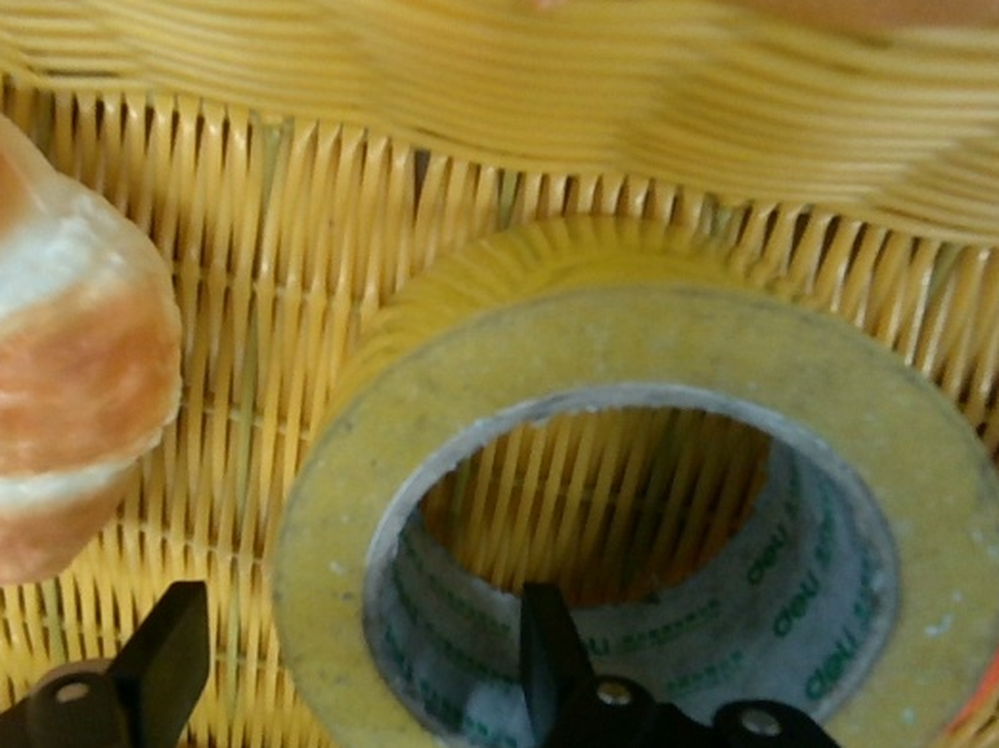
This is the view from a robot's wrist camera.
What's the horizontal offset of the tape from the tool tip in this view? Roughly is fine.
Right by 85 mm.
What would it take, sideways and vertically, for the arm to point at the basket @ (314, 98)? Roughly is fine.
Left by 6 mm, then up by 111 mm.
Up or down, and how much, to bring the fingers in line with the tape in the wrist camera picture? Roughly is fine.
Up by 26 mm.
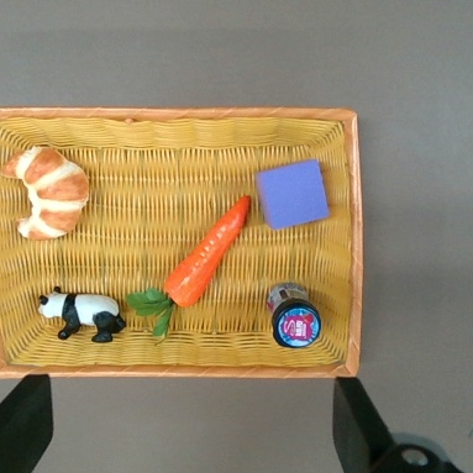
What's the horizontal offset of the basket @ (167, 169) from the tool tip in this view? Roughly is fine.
Left by 53 mm.
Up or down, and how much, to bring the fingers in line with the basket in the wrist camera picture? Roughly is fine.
Up by 90 mm.
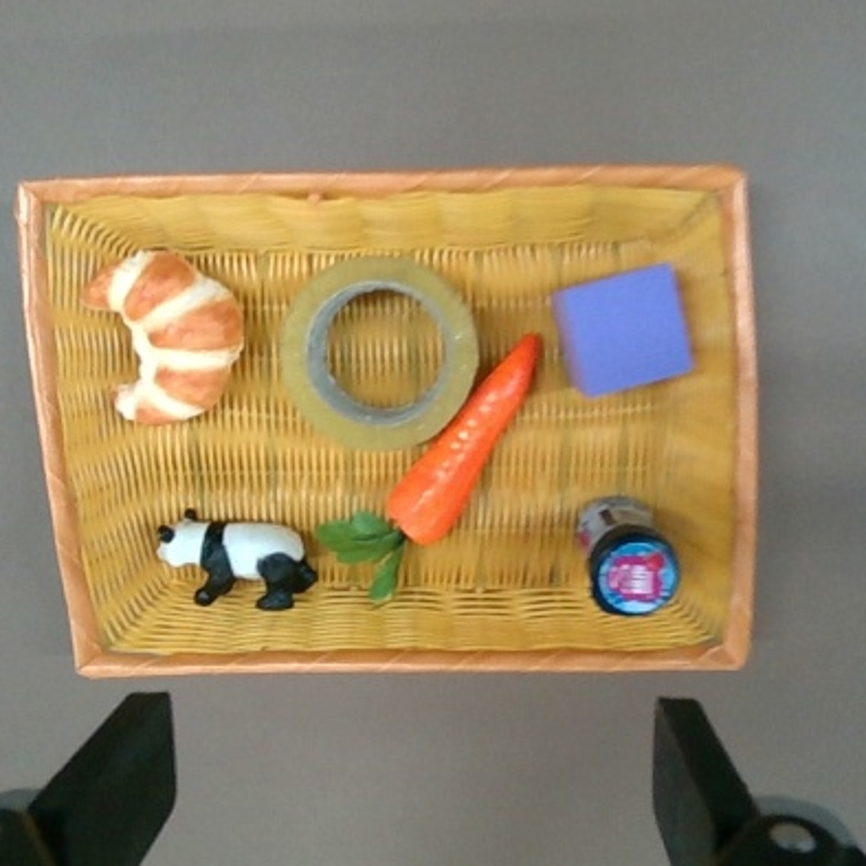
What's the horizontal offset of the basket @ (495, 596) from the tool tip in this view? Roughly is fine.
Right by 28 mm.
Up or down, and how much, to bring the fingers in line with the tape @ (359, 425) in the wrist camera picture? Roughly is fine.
Up by 36 mm.
